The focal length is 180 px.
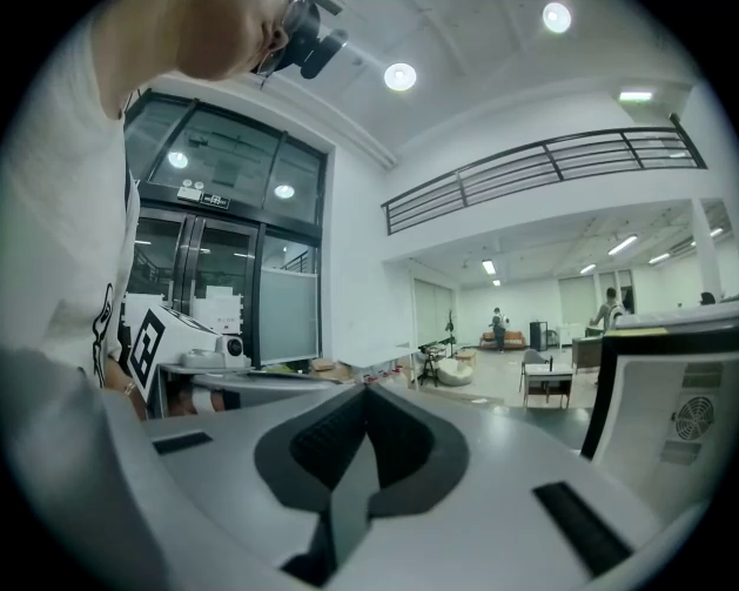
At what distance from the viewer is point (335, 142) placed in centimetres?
280.0

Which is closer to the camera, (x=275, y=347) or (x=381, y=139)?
(x=275, y=347)

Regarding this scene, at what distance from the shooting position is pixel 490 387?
2.93 meters

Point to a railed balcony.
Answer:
(532, 165)

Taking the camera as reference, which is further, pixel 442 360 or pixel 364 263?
pixel 442 360

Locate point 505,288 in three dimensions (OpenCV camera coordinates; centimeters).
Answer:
(524.7, -27.9, 581.4)

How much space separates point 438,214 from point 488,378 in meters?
3.70

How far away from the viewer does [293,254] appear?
2.52m

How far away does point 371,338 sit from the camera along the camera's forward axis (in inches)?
118.60

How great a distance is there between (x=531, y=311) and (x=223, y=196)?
8614 millimetres

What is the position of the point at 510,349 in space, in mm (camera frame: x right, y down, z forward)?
(5445, 2087, 5596)

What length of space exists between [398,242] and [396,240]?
8.4 cm

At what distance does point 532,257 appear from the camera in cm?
339.1

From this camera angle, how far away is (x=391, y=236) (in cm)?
323.4

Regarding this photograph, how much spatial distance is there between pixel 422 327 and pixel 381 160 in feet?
14.03

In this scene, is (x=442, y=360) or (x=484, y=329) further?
(x=484, y=329)

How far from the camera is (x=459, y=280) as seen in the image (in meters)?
6.11

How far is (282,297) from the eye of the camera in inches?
89.45
